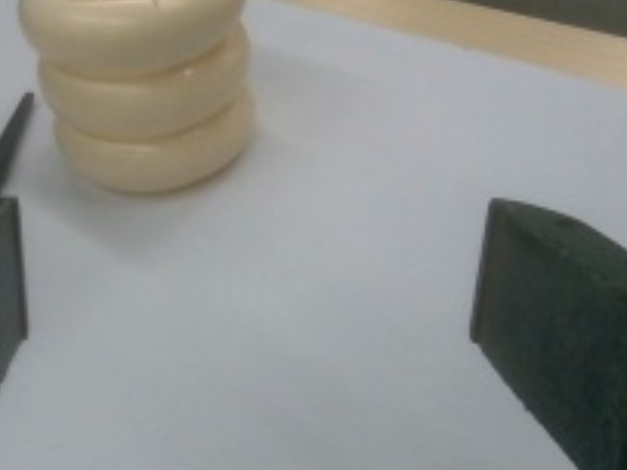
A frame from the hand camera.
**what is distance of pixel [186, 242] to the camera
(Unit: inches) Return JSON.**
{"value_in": 11.5}

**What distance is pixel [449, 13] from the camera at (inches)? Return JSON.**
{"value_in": 19.3}

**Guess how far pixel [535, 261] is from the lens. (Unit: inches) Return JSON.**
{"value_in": 3.7}

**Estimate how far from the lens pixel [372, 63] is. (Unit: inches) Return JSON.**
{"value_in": 15.8}

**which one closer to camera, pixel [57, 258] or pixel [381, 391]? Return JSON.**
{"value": "pixel [381, 391]"}

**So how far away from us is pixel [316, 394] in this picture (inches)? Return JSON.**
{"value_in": 9.5}

